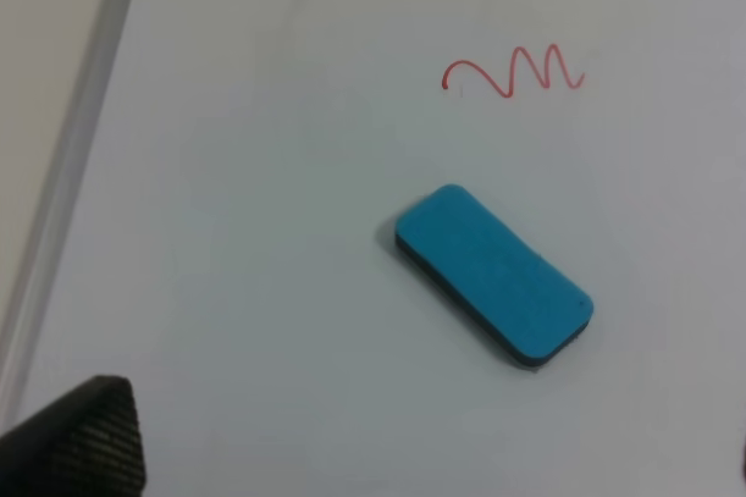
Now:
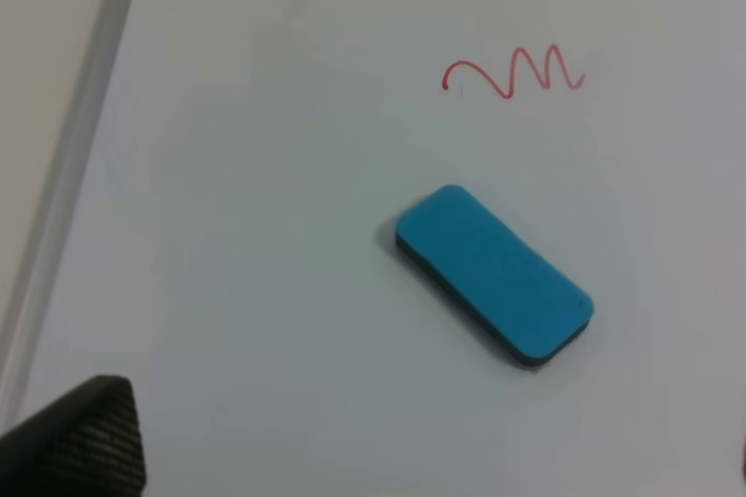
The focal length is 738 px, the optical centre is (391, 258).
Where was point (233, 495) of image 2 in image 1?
[233, 495]
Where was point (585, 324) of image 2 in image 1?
[585, 323]
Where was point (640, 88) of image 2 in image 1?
[640, 87]
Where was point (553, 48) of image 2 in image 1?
[553, 47]
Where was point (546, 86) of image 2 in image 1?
[546, 85]
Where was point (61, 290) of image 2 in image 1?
[61, 290]
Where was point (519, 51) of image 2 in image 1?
[519, 51]
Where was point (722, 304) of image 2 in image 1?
[722, 304]
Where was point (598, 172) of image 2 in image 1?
[598, 172]
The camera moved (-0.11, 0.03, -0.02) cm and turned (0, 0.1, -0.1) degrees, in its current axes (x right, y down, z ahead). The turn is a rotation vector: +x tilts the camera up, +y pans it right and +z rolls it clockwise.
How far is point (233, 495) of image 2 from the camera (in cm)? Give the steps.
In image 1: (233, 495)
Lens distortion: small
With the camera's turn undone = (233, 495) rotated by (0, -0.1, 0.1) degrees = (231, 495)
Disparity in x = 231 - 233 = -2 px, too small to triangulate
Depth: about 32.1 cm
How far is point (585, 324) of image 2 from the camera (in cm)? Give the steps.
In image 1: (585, 323)
Lens distortion: small
With the camera's turn undone = (585, 323) rotated by (0, -0.1, 0.1) degrees = (584, 323)
Disparity in x = 584 - 585 = -1 px, too small to triangulate
Depth: about 36.9 cm
